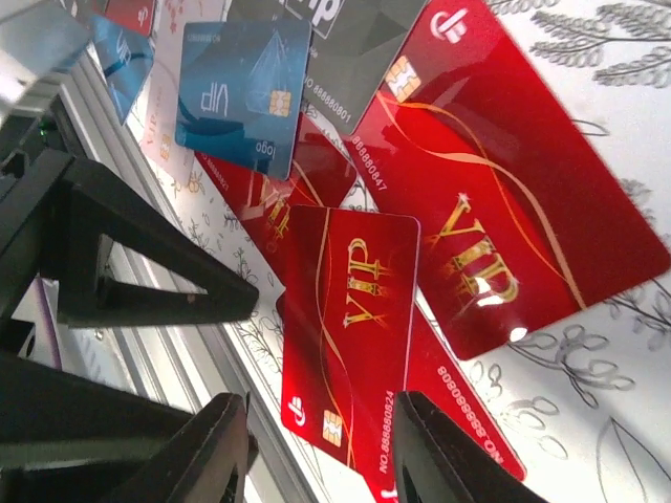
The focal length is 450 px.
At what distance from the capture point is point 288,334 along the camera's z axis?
16.8 cm

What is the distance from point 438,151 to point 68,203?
0.379 feet

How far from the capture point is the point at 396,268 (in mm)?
132

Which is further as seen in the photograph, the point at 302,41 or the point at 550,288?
the point at 302,41

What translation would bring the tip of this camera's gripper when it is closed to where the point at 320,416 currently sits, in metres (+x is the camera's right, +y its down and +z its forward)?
(-0.003, 0.024, 0.063)

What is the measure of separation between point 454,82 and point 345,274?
65 mm

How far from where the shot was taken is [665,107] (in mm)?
88

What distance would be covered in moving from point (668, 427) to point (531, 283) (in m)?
0.04

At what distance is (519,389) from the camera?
0.11m

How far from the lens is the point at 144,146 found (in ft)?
0.78

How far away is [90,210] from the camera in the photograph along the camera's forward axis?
0.14m

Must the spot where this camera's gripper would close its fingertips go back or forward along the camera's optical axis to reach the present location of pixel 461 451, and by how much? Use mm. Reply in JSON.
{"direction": "back", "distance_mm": 29}

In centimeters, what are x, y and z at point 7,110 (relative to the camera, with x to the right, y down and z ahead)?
(-5.6, -2.4, 7.4)

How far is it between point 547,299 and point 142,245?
0.12 metres

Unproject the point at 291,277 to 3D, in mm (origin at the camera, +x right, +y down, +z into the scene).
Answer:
(-16, 9, 164)

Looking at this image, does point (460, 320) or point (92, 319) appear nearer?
point (460, 320)

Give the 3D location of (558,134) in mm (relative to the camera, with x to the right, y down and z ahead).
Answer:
(49, -26, 101)

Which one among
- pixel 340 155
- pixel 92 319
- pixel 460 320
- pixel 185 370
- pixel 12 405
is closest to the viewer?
pixel 12 405

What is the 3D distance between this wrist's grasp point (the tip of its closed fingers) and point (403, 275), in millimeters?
50

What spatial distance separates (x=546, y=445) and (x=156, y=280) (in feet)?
0.64

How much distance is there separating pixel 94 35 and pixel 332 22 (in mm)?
211

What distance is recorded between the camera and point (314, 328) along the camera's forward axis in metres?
0.16

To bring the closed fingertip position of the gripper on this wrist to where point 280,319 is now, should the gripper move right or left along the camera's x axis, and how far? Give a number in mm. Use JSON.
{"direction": "left", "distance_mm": 19}

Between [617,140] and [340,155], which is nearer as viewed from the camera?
[617,140]

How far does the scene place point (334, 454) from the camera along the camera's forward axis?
0.15 metres

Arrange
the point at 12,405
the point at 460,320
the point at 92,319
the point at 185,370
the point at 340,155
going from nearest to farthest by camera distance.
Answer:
the point at 12,405
the point at 460,320
the point at 340,155
the point at 92,319
the point at 185,370

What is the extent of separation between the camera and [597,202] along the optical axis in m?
0.10
